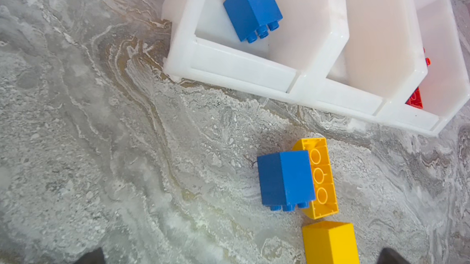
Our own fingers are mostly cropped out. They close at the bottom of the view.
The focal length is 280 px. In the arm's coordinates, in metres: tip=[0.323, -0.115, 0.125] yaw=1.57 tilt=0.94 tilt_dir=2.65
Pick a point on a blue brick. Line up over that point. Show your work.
Blue brick: at (283, 168)
Going straight down, the gripper lands at: (147, 235)
Error right in the image ≈ 0.091 m
Error up in the image ≈ 0.043 m
Image right, in the arm's axes = (cos(yaw), sin(yaw)) = (cos(1.57), sin(1.57)) = (0.001, 1.000)
Image up, in the arm's axes = (-sin(yaw), cos(yaw)) = (-1.000, 0.001)
Move = error right × image right + error up × image up = 0.091 × (0.001, 1.000) + 0.043 × (-1.000, 0.001) = (-0.043, 0.091) m
New position = tip + move = (0.323, -0.115) + (-0.043, 0.091) = (0.280, -0.024) m
Length of the move = √((-0.043)² + 0.091²) = 0.101 m
Already lined up (within 0.02 m)? 0.101 ≥ 0.02, so no
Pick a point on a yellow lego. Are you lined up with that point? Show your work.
Yellow lego: at (331, 245)
Going straight down, the gripper lands at: (147, 235)
Error right in the image ≈ 0.138 m
Error up in the image ≈ -0.011 m
Image right, in the arm's axes = (cos(yaw), sin(yaw)) = (cos(1.57), sin(1.57)) = (0.001, 1.000)
Image up, in the arm's axes = (-sin(yaw), cos(yaw)) = (-1.000, 0.001)
Move = error right × image right + error up × image up = 0.138 × (0.001, 1.000) + (-0.011) × (-1.000, 0.001) = (0.011, 0.138) m
New position = tip + move = (0.323, -0.115) + (0.011, 0.138) = (0.334, 0.023) m
Length of the move = √(0.011² + 0.138²) = 0.138 m
Lined up (within 0.02 m)? 0.138 ≥ 0.02, so no
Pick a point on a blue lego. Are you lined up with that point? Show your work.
Blue lego: at (250, 6)
Going straight down, the gripper lands at: (147, 235)
Error right in the image ≈ 0.059 m
Error up in the image ≈ 0.168 m
Image right, in the arm's axes = (cos(yaw), sin(yaw)) = (cos(1.57), sin(1.57)) = (0.001, 1.000)
Image up, in the arm's axes = (-sin(yaw), cos(yaw)) = (-1.000, 0.001)
Move = error right × image right + error up × image up = 0.059 × (0.001, 1.000) + 0.168 × (-1.000, 0.001) = (-0.168, 0.059) m
New position = tip + move = (0.323, -0.115) + (-0.168, 0.059) = (0.155, -0.056) m
Length of the move = √((-0.168)² + 0.059²) = 0.178 m
Lined up (within 0.02 m)? 0.178 ≥ 0.02, so no
